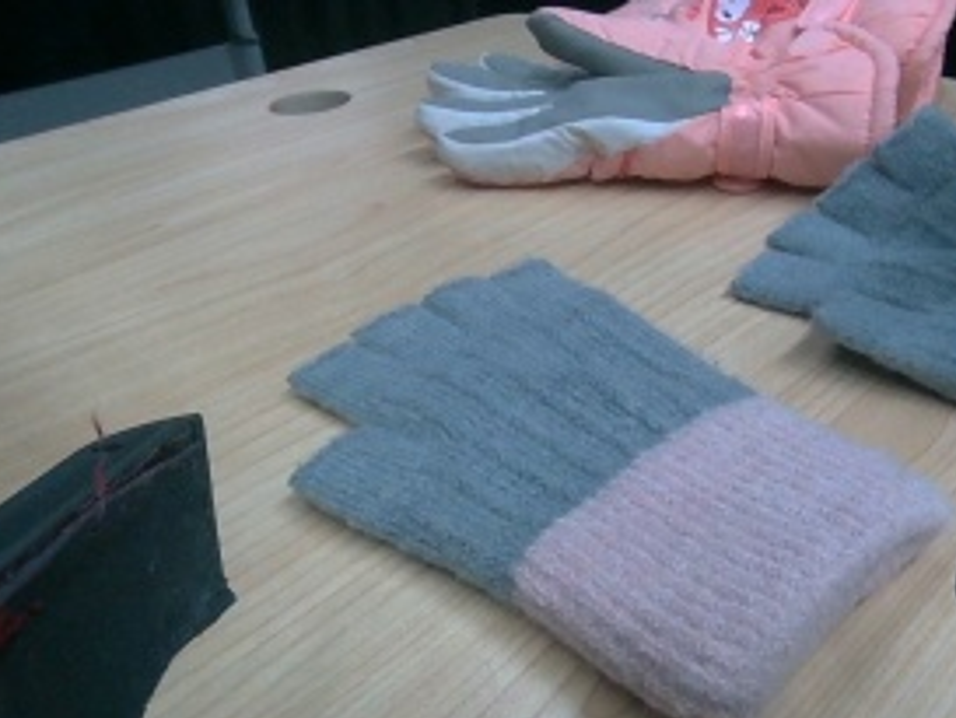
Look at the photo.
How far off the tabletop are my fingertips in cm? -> 5.1 centimetres.
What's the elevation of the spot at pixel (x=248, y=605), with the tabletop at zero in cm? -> 0.0 centimetres.
